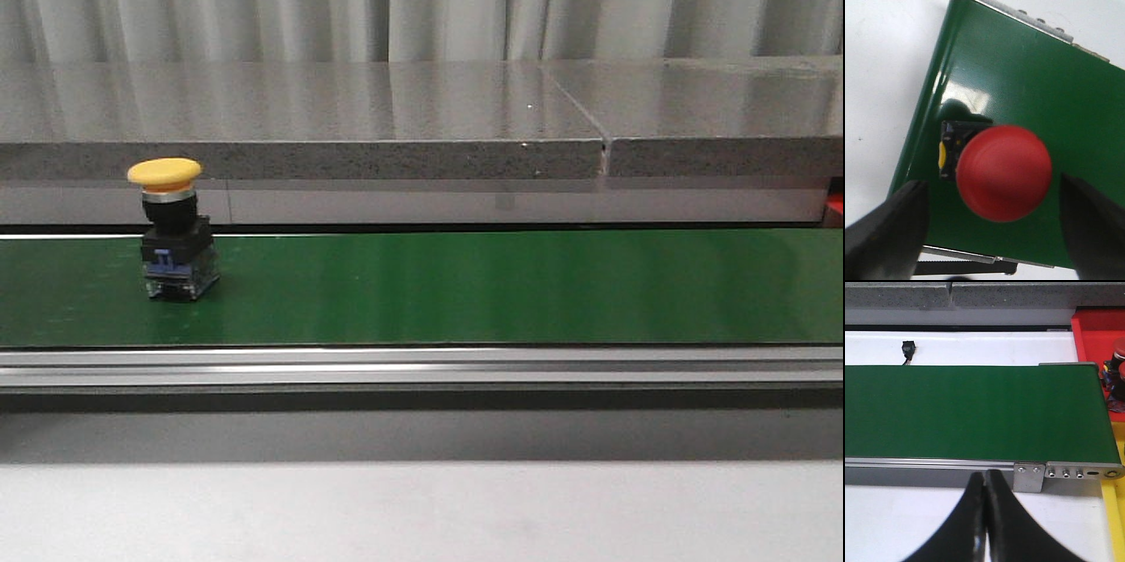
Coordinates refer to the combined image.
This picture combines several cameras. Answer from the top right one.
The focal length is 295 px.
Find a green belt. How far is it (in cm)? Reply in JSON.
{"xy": [1089, 108], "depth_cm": 20.4}
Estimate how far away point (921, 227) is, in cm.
10.7
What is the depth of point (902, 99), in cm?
23.8
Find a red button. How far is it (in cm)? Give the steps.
Pixel: (1004, 172)
Endpoints: (985, 218), (1022, 128)
Apparent span = √((1022 − 985)² + (218 − 128)²) = 97 px
True span ≈ 4.0 cm
Distance = focal length × true span / apparent span = 295 × 4.0 / 97 = 12.2 cm
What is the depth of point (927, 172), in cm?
18.3
